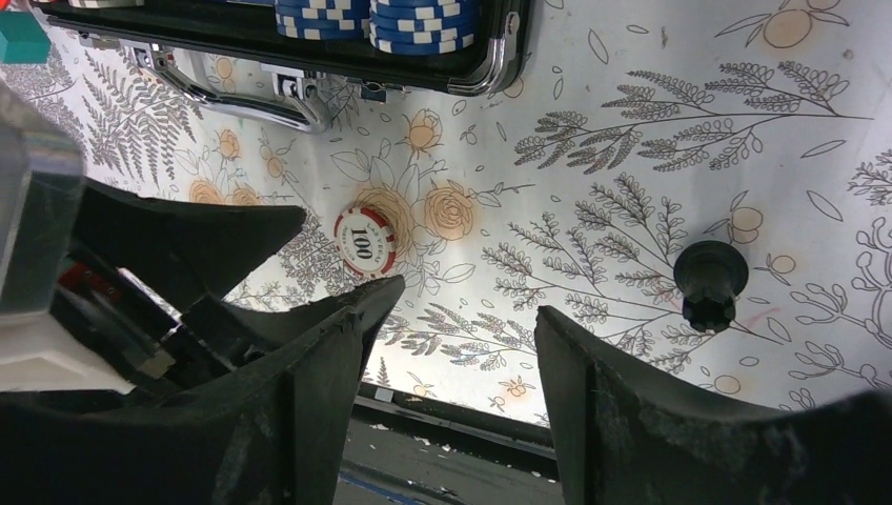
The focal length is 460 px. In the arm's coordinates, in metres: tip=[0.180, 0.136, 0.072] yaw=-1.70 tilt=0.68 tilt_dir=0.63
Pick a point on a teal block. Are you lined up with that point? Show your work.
Teal block: at (23, 37)
Going straight down, the gripper lands at: (524, 245)
Error right in the image ≈ -0.370 m
Error up in the image ≈ 0.097 m
Image right, in the arm's axes = (cos(yaw), sin(yaw)) = (cos(-1.70), sin(-1.70)) = (-0.129, -0.992)
Image up, in the arm's axes = (-sin(yaw), cos(yaw)) = (0.992, -0.129)
Move = error right × image right + error up × image up = -0.370 × (-0.129, -0.992) + 0.097 × (0.992, -0.129) = (0.144, 0.355) m
Target = tip + move = (0.180, 0.136) + (0.144, 0.355) = (0.324, 0.491) m
Length of the move = √(0.144² + 0.355²) = 0.383 m
Lined up (within 0.02 m)? 0.383 ≥ 0.02, so no
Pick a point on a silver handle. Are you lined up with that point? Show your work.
Silver handle: at (302, 100)
Going straight down, the gripper lands at: (524, 245)
Error right in the image ≈ -0.093 m
Error up in the image ≈ 0.062 m
Image right, in the arm's axes = (cos(yaw), sin(yaw)) = (cos(-1.70), sin(-1.70)) = (-0.129, -0.992)
Image up, in the arm's axes = (-sin(yaw), cos(yaw)) = (0.992, -0.129)
Move = error right × image right + error up × image up = -0.093 × (-0.129, -0.992) + 0.062 × (0.992, -0.129) = (0.074, 0.084) m
Target = tip + move = (0.180, 0.136) + (0.074, 0.084) = (0.254, 0.220) m
Length of the move = √(0.074² + 0.084²) = 0.112 m
Lined up (within 0.02 m)? 0.112 ≥ 0.02, so no
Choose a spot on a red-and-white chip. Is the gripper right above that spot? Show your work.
Red-and-white chip: at (363, 236)
Going straight down, the gripper lands at: (524, 245)
Error right in the image ≈ -0.090 m
Error up in the image ≈ -0.010 m
Image right, in the arm's axes = (cos(yaw), sin(yaw)) = (cos(-1.70), sin(-1.70)) = (-0.129, -0.992)
Image up, in the arm's axes = (-sin(yaw), cos(yaw)) = (0.992, -0.129)
Move = error right × image right + error up × image up = -0.090 × (-0.129, -0.992) + (-0.010) × (0.992, -0.129) = (0.002, 0.091) m
Target = tip + move = (0.180, 0.136) + (0.002, 0.091) = (0.182, 0.227) m
Length of the move = √(0.002² + 0.091²) = 0.091 m
Lined up (within 0.02 m)? 0.091 ≥ 0.02, so no
